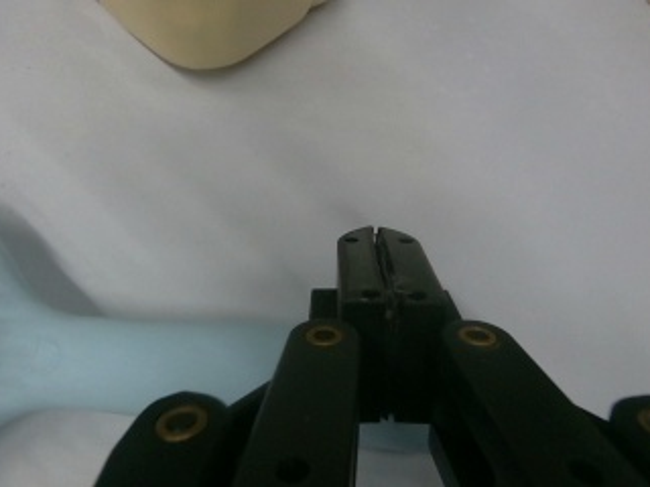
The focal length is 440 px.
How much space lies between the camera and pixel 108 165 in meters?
0.131

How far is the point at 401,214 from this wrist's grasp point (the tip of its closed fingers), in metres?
0.036

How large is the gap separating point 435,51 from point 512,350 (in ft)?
0.444

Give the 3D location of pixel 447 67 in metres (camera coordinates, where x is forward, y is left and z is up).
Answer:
(0.166, -0.047, 0.067)

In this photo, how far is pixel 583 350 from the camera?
13.6 centimetres

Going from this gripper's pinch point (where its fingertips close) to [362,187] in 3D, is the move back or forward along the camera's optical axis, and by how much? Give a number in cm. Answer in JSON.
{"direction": "forward", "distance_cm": 3.0}

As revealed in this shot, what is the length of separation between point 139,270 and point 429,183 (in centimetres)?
9.4

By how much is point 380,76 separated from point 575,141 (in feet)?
0.256

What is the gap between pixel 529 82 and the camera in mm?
171

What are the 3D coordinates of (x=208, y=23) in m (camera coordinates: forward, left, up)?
(0.121, 0.032, 0.061)

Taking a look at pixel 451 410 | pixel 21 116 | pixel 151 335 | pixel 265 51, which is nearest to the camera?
pixel 451 410

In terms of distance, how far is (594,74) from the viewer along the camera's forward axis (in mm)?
179

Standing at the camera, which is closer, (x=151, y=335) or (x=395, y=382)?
(x=395, y=382)

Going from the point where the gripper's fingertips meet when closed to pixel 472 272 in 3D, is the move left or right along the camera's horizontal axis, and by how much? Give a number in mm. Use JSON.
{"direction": "right", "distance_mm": 36}

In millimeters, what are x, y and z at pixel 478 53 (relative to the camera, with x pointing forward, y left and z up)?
(172, -60, 75)

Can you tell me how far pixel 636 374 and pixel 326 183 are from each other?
115 millimetres

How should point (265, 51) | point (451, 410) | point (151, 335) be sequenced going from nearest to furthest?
point (451, 410), point (151, 335), point (265, 51)

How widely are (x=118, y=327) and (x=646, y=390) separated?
0.157 m

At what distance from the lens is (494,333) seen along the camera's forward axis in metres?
0.073

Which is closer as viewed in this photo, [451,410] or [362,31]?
[451,410]

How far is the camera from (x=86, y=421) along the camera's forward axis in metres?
0.108

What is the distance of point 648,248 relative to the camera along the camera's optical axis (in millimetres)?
154

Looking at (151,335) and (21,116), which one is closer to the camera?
(151,335)

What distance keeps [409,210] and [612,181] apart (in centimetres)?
8.2

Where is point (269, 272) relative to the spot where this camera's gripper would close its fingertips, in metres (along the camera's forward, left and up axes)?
(0.016, 0.026, -0.002)

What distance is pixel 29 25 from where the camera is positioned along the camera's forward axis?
0.142 meters

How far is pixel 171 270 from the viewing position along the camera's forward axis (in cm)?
12.3
